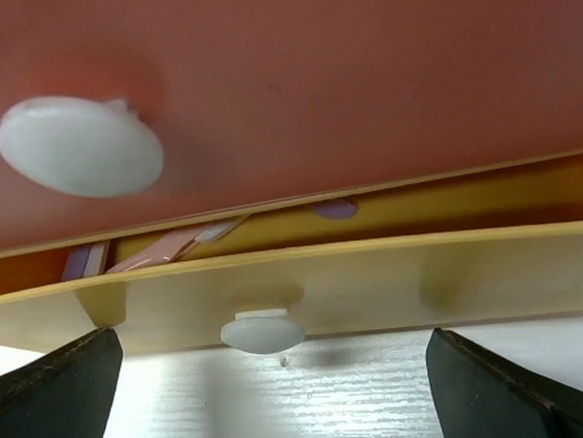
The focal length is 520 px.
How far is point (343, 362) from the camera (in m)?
0.164
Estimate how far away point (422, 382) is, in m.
0.155
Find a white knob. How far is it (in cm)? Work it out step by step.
Position in the image: (267, 331)
Endpoints: (221, 336), (302, 328)
Apparent span = √((302 − 221)² + (336 − 328)²) = 81 px
Physical span ≈ 2.0 cm
Depth = focal length × physical span ÷ apparent span = 520 × 2.0 ÷ 81 = 12.8 cm
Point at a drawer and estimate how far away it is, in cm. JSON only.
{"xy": [560, 235], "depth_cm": 8.5}
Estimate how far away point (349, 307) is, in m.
0.128
